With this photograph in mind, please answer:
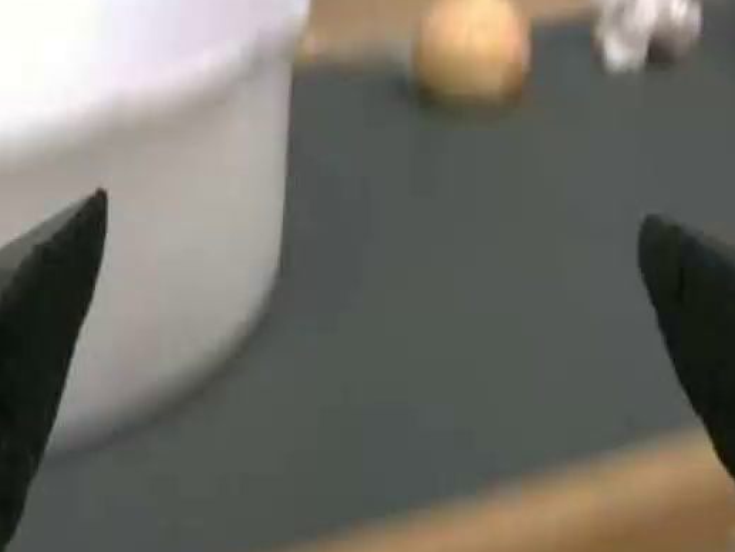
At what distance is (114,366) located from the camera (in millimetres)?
230

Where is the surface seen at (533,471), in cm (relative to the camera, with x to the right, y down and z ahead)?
(5.2, 4.6, 22.5)

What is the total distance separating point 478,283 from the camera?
300 millimetres

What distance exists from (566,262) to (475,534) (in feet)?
0.42

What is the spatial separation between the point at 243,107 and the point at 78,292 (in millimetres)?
128

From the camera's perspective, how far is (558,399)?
9.73 inches

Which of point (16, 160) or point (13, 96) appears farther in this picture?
point (13, 96)

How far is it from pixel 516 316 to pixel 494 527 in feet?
0.28

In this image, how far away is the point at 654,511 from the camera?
22.2 centimetres

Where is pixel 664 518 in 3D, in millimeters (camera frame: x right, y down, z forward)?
(92, 56, 223)

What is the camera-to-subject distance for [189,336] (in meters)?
0.25

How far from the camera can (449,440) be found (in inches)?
9.31

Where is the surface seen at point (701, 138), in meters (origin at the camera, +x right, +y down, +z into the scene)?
(0.185, -0.058, 0.394)

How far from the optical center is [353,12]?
0.66 meters

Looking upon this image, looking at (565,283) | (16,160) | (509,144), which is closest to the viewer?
(16,160)

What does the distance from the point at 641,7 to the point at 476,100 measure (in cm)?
13.2

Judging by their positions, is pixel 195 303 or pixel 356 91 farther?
pixel 356 91

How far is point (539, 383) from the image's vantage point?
254 mm

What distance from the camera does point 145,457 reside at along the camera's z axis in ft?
0.77

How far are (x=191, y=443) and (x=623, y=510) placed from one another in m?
0.14

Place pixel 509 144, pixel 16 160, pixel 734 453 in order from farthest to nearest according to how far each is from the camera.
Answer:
pixel 509 144 → pixel 16 160 → pixel 734 453

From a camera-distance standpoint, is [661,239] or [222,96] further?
[222,96]
